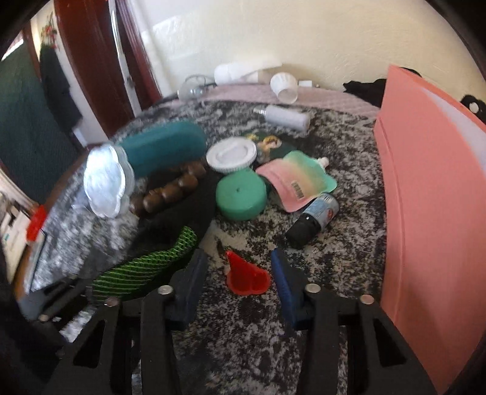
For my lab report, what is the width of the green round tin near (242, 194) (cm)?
5.4 cm.
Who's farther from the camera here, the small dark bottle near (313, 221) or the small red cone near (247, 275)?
The small dark bottle.
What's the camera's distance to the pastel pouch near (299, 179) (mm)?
190 mm.
